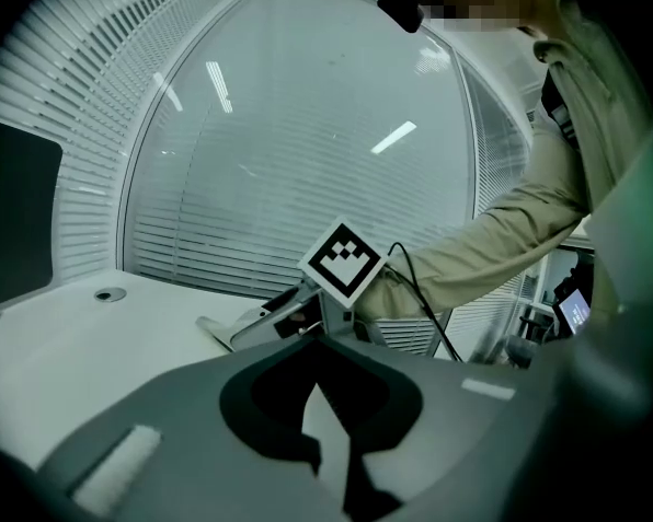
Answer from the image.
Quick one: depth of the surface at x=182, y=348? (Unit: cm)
30.5 centimetres
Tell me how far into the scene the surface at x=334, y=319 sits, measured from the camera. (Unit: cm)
17.5 centimetres
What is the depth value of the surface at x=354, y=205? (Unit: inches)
15.2 inches
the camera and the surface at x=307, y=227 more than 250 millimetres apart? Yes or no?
Yes
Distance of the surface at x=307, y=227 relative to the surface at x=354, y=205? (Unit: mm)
126 millimetres
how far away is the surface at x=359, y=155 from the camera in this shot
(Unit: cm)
36.7 centimetres
